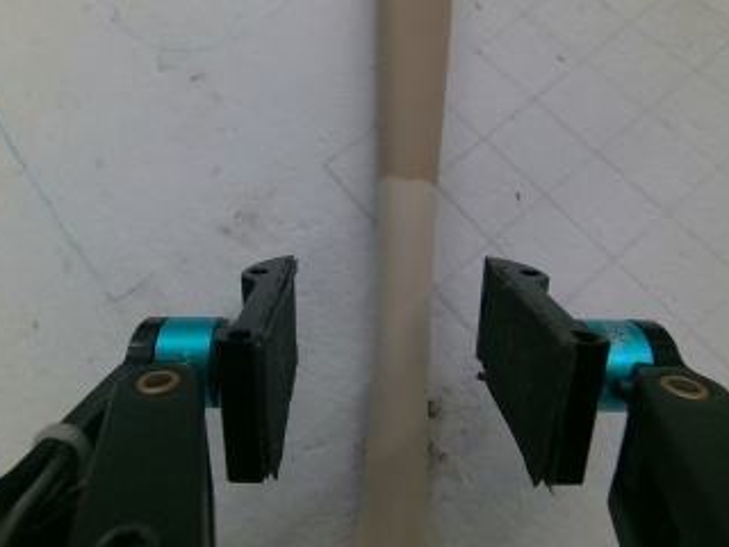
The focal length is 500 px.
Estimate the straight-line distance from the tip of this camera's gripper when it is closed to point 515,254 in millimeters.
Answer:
42

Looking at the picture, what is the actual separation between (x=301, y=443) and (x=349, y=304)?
37 mm

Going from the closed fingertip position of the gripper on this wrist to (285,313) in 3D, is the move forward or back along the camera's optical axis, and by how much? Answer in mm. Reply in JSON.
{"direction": "back", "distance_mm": 25}

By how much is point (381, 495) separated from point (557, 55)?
132 mm

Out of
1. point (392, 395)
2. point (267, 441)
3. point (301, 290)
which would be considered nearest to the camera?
point (267, 441)

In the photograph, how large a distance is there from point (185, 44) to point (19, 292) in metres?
0.095

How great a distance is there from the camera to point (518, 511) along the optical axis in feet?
0.371

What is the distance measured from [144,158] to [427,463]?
0.119 metres

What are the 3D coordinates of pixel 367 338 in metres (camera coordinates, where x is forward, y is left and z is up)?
(0.124, -0.001, -0.016)

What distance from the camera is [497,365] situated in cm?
9.2

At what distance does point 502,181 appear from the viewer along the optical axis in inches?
5.45

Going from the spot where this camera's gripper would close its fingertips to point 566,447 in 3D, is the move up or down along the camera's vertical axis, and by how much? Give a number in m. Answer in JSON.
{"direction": "down", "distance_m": 0.017}

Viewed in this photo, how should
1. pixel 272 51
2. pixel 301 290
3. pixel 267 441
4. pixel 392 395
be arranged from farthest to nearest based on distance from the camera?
pixel 272 51 > pixel 301 290 > pixel 392 395 > pixel 267 441

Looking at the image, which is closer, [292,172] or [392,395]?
[392,395]

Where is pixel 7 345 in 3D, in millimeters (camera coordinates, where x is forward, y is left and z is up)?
(134, 101, -20)

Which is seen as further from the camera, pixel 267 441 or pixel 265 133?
pixel 265 133

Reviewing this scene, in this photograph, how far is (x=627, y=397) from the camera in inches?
2.89

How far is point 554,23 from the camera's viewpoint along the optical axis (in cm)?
15.3

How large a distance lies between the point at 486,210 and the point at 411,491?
7.4cm

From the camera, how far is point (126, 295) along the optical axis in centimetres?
13.6

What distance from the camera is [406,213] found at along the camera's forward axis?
136 mm

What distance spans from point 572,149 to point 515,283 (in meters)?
0.071

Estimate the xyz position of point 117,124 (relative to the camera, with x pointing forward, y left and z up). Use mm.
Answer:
(154, 79, 48)

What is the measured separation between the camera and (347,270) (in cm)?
13.4

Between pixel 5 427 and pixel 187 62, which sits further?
pixel 187 62

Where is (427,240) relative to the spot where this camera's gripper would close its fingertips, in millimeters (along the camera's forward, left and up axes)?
(20, -12, 16)

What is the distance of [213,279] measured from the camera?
13.6 cm
